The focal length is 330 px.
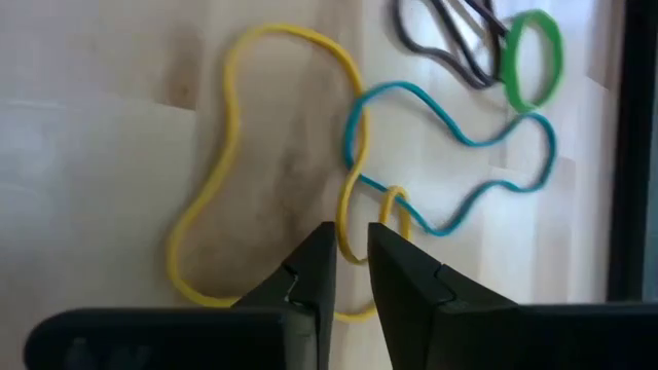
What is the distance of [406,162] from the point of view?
0.437 feet

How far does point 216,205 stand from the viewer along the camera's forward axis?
0.317 feet

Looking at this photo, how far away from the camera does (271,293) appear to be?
6.4cm

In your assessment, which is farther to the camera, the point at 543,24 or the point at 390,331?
the point at 543,24

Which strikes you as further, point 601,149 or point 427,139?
point 601,149

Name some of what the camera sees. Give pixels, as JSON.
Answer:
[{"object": "yellow rubber band", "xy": [222, 154]}, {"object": "crossing teal rubber band", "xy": [467, 202]}]

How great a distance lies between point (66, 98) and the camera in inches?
3.08

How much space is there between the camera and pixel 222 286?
3.85 inches

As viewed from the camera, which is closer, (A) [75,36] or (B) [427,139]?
(A) [75,36]

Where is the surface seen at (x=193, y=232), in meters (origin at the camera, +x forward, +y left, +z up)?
(0.094, 0.037, -0.014)

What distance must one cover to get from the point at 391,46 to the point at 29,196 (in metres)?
0.120

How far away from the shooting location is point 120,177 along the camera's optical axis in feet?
0.277

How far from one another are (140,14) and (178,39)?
0.010m

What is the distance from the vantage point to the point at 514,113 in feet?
0.558

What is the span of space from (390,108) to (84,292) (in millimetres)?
110

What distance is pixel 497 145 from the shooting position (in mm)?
163

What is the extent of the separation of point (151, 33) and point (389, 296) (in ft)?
0.298

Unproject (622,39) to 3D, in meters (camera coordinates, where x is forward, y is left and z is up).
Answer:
(0.235, -0.209, 0.102)
